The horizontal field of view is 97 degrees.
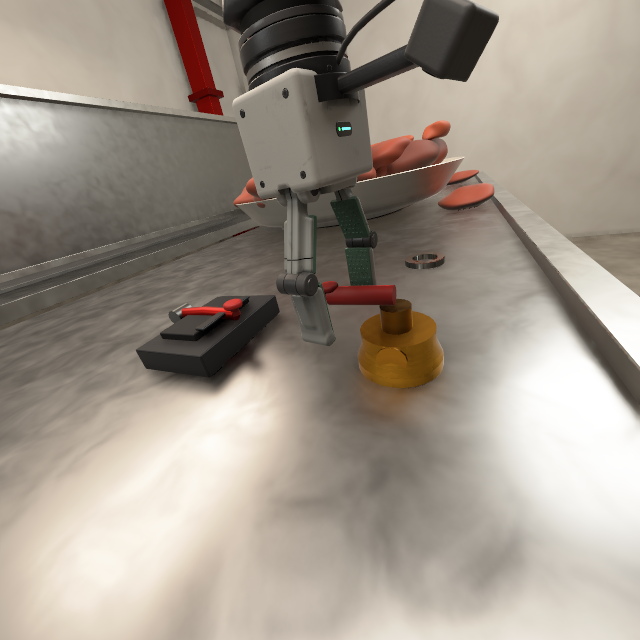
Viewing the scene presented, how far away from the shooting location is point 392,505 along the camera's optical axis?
0.162m

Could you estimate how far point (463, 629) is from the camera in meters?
0.115

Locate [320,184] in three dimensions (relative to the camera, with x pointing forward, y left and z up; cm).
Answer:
(16.3, 0.0, 7.8)

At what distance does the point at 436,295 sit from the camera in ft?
1.274

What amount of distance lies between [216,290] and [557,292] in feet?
1.888

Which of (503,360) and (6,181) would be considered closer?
(503,360)

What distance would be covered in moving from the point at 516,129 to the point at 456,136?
0.514m

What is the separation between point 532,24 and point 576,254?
11.037 feet

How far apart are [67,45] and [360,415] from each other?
3043 millimetres

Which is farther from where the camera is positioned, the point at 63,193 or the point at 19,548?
the point at 63,193

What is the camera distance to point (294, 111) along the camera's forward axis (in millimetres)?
147

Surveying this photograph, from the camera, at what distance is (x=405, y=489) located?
168mm

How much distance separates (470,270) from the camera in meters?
0.444

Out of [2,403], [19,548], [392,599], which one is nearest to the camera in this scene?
[392,599]

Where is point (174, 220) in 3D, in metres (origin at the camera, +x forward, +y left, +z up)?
(2.198, 1.132, 0.774)

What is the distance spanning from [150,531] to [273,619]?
9.6cm

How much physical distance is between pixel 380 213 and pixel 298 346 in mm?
786

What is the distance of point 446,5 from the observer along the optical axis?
106 mm

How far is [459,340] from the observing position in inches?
11.33

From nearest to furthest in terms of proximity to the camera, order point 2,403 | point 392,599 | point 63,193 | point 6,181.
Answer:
point 392,599
point 2,403
point 6,181
point 63,193

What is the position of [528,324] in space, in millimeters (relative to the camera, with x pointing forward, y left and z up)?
(290, -214, -5)

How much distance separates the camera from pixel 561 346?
0.826 ft

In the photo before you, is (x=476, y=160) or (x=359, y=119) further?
(x=476, y=160)
